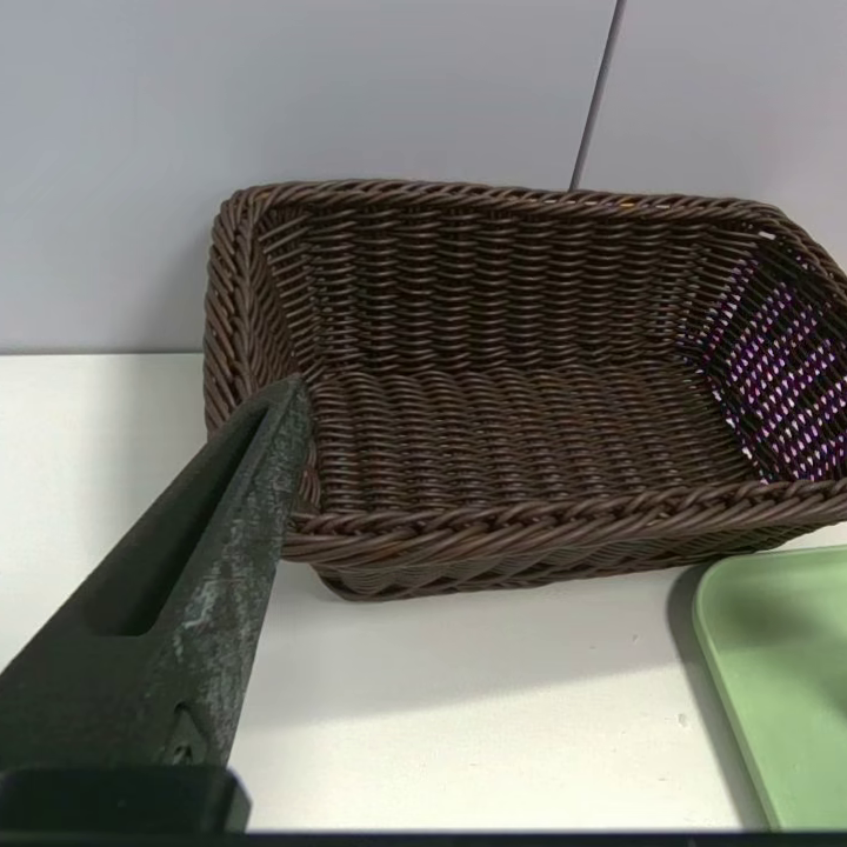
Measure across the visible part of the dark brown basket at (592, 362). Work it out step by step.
Physical span ≈ 18.8 cm
Opposite edges: (563, 192), (563, 579)
Span in pixels = 579 - 192 = 387 px
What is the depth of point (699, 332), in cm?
44.8
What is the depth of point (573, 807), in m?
0.284
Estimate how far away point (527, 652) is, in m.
0.324
